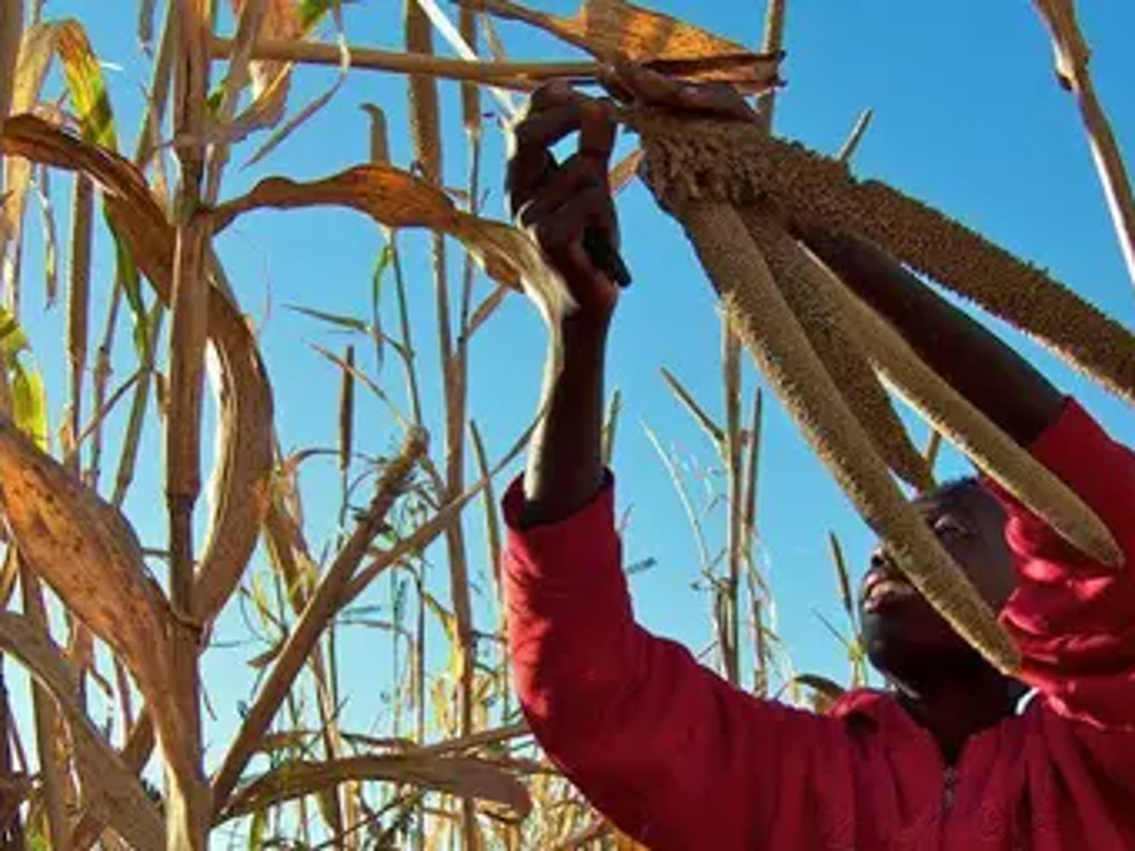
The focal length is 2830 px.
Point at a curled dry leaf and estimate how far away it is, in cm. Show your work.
Location: (225, 335)
Opposite edges: (45, 121), (252, 555)
Size in pixels = √((252 − 45)² + (555 − 121)²) = 481 px
True size ≈ 42.0 cm
Depth = focal length × true size ÷ size in pixels = 2830 × 42.0 ÷ 481 = 247.1 cm
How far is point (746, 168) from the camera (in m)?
1.87
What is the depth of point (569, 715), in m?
2.92
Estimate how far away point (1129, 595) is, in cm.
281.4
